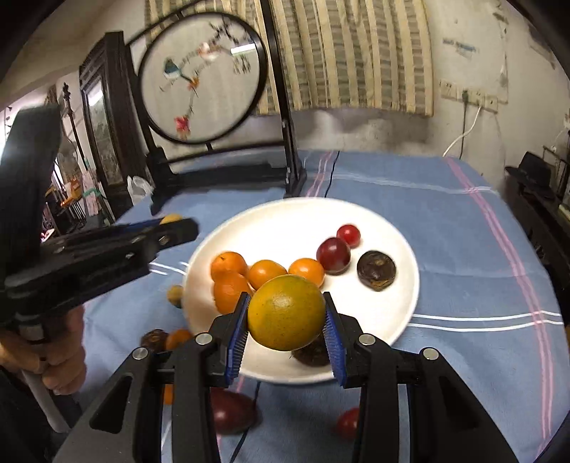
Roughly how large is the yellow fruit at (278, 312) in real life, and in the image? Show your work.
Physical span ≈ 3.6 cm
Opposite edges: (247, 312), (325, 312)
Span in pixels = 325 − 247 = 78 px
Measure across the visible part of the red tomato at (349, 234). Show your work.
Physical span ≈ 3.0 cm
Opposite edges: (340, 227), (359, 242)
Span in pixels = √((359 − 340)² + (242 − 227)²) = 24 px
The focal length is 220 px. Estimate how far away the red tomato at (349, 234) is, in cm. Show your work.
Depth = focal length × physical span / span in pixels = 220 × 3.0 / 24 = 27.5 cm
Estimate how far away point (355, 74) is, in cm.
66.7
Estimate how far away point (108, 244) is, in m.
0.08
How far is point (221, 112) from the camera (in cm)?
35.1
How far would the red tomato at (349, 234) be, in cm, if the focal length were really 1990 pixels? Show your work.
Depth = focal length × physical span / span in pixels = 1990 × 3.0 / 24 = 248.8 cm
